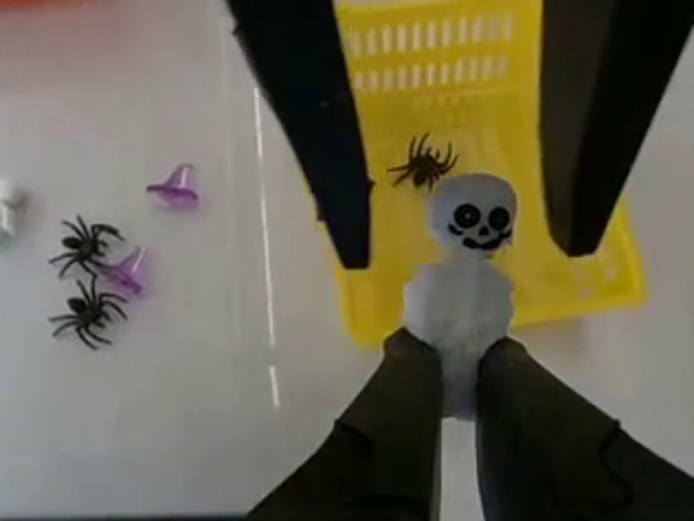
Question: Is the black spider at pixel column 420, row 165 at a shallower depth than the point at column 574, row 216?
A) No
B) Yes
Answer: A)

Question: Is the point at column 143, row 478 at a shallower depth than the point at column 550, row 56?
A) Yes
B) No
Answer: B)

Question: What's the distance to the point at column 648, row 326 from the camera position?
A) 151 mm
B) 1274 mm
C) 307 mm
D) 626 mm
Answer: C)

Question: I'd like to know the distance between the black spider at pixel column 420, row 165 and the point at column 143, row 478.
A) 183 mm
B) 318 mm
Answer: A)

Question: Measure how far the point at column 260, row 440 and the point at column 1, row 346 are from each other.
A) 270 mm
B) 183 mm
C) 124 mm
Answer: C)

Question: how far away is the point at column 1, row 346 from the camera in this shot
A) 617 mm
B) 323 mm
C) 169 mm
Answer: B)

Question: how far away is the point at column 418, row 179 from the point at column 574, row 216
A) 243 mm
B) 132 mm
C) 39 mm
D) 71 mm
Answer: A)

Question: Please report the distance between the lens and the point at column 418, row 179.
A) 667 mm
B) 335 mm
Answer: B)

